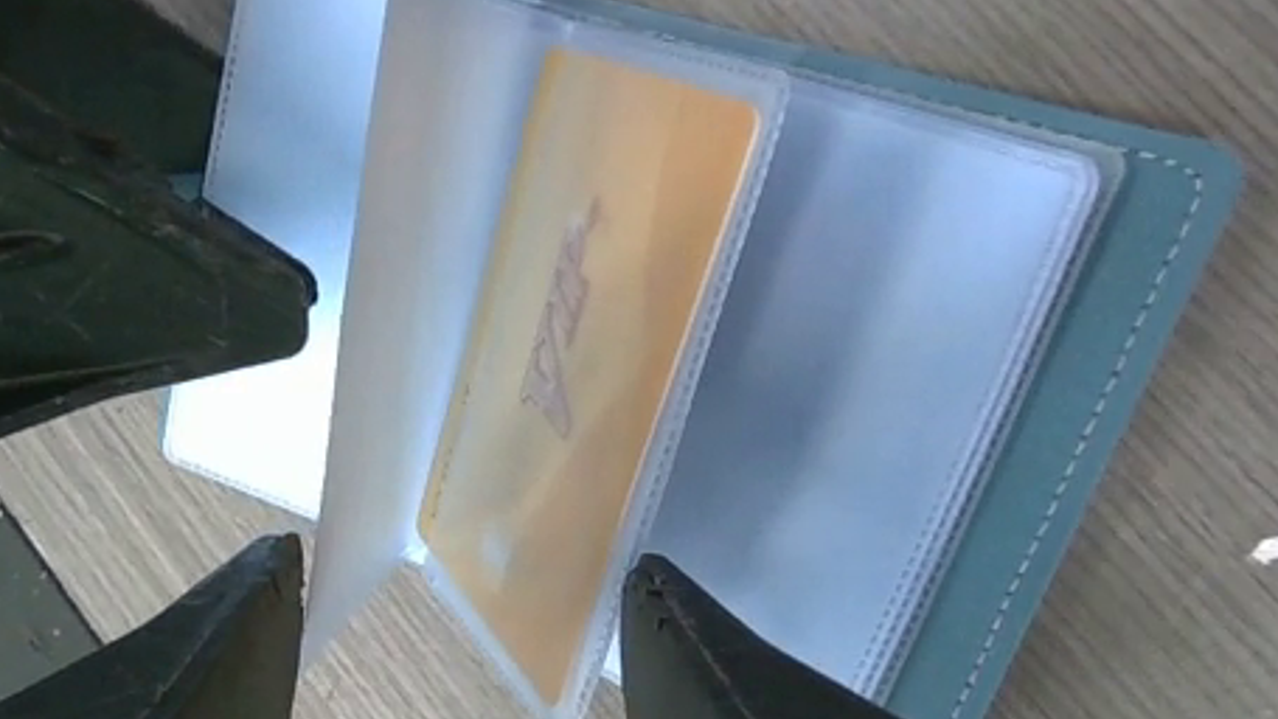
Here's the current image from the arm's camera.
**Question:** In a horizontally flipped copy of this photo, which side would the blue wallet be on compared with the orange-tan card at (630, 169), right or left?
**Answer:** Left.

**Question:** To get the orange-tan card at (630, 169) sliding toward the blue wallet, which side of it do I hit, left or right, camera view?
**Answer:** Left.

